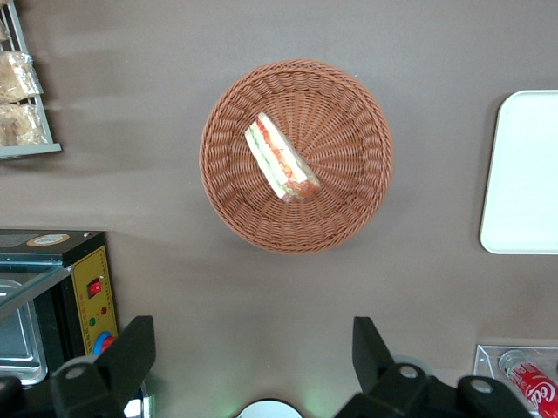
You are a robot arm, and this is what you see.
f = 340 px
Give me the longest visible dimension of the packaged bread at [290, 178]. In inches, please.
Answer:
6
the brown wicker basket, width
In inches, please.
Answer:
11
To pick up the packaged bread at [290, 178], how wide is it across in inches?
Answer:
2
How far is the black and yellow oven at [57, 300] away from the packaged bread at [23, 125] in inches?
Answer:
11
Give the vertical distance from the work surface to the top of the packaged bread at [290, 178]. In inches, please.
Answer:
5
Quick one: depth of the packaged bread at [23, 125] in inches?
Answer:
21
